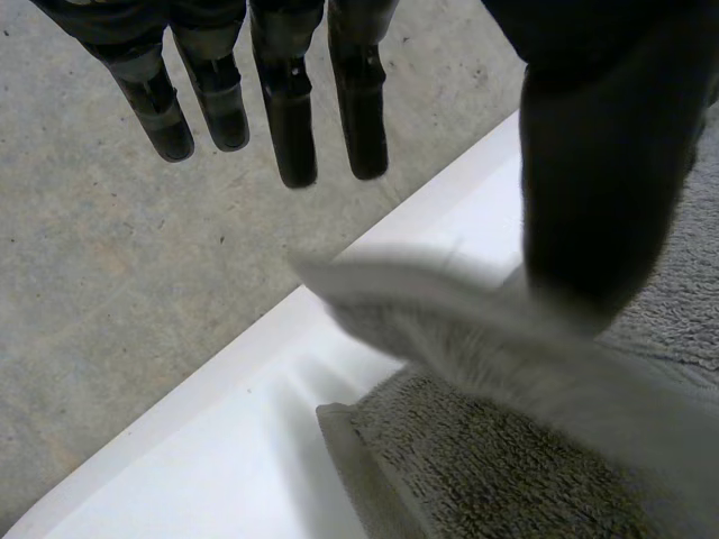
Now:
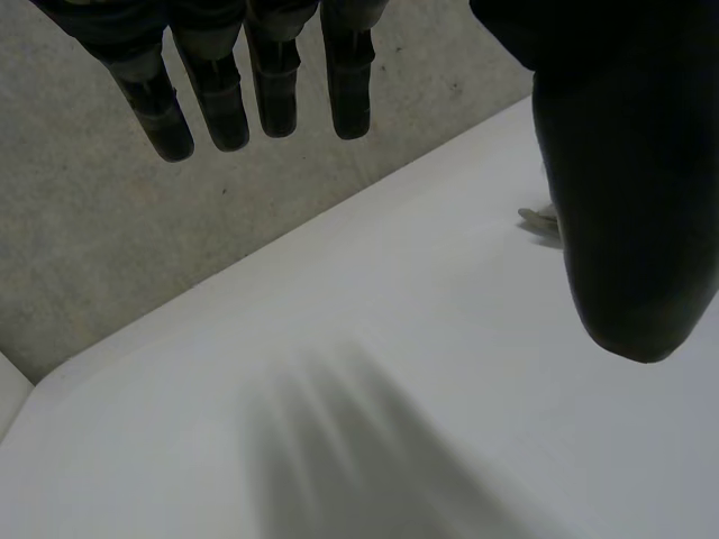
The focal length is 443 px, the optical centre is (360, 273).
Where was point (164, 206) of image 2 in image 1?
[148, 269]
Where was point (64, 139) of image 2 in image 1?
[8, 204]
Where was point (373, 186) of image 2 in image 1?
[405, 204]
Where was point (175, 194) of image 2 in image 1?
[161, 252]
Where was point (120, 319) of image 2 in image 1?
[110, 427]
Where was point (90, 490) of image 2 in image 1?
out of view
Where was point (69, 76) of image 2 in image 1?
[5, 124]
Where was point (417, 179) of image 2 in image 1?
[463, 178]
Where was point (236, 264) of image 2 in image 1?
[250, 329]
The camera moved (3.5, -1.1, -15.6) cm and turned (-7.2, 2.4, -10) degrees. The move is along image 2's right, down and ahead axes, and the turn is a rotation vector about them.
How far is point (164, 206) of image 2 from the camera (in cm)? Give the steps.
In image 1: (148, 269)
Lens distortion: small
Without the rotation = (148, 269) rotated by (7.2, -2.4, 10) degrees = (131, 173)
Disparity in x = 131 - 164 = -33 px
Pixels from centre = 131 - 360 = -229 px
Depth = (focal length * move right - pixels from centre * move ahead) / disparity = (443 * 3.5 - (-229) * (-15.6)) / (-33) = (1550.5 - 3572.4) / (-33) = -2021.9 / (-33) = 61.3 cm
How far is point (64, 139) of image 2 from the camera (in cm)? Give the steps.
In image 1: (8, 204)
Lens distortion: small
Without the rotation = (8, 204) rotated by (7.2, -2.4, 10) degrees = (-14, 75)
Disparity in x = -14 - 64 = -78 px
Pixels from centre = -14 - 360 = -374 px
Depth = (focal length * move right - pixels from centre * move ahead) / disparity = (443 * 3.5 - (-374) * (-15.6)) / (-78) = (1550.5 - 5834.4) / (-78) = -4283.9 / (-78) = 54.9 cm
